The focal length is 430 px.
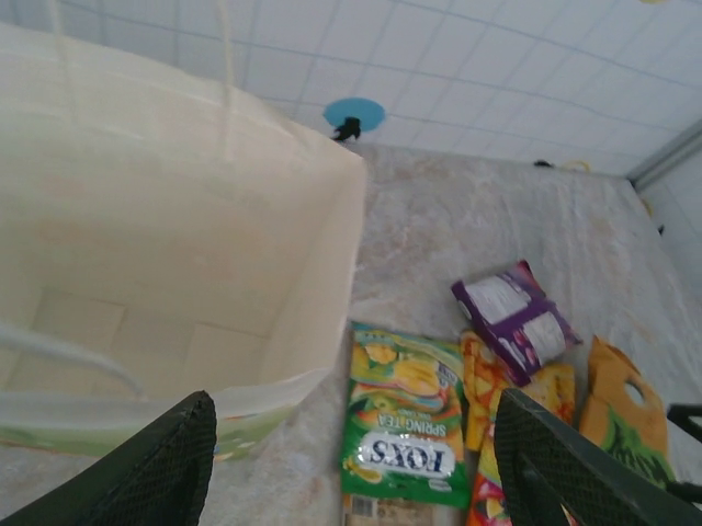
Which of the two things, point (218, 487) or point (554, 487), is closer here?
point (554, 487)

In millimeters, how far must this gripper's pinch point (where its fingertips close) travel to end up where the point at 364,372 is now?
335

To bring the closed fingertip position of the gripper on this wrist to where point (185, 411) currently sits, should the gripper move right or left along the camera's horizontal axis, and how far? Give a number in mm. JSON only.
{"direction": "left", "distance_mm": 33}

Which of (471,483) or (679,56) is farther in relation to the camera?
(679,56)

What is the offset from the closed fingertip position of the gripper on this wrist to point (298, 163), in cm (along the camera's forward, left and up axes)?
(13.9, 2.9, 8.8)

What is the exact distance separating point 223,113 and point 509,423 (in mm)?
198

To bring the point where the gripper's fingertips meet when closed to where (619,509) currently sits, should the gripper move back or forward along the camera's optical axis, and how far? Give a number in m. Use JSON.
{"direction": "back", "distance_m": 0.042}

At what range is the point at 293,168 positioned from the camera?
238mm

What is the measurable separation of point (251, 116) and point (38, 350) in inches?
11.50

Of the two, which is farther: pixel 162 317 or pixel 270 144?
pixel 162 317

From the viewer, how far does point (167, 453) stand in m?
0.072

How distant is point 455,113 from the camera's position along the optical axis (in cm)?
63.0

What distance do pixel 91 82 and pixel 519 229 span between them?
1.904 feet

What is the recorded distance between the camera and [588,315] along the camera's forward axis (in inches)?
23.85

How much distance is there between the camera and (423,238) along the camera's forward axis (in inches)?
22.40

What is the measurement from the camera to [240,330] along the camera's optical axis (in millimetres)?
424

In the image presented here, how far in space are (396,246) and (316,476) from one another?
283 mm

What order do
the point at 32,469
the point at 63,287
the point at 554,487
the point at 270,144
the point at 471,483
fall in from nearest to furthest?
the point at 554,487, the point at 270,144, the point at 32,469, the point at 63,287, the point at 471,483

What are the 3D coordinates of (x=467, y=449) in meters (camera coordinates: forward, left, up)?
(0.440, -0.122, -0.190)

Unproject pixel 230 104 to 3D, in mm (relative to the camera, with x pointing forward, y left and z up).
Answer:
(215, 60, 81)

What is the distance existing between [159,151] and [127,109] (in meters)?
0.029

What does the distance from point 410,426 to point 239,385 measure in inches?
6.52

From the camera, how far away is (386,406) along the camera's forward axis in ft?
1.335

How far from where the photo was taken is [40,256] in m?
0.349

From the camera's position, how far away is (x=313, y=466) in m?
0.387

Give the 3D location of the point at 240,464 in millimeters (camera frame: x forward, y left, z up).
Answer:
(366, 93, -170)

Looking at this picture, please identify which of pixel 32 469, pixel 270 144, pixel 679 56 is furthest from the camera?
pixel 679 56
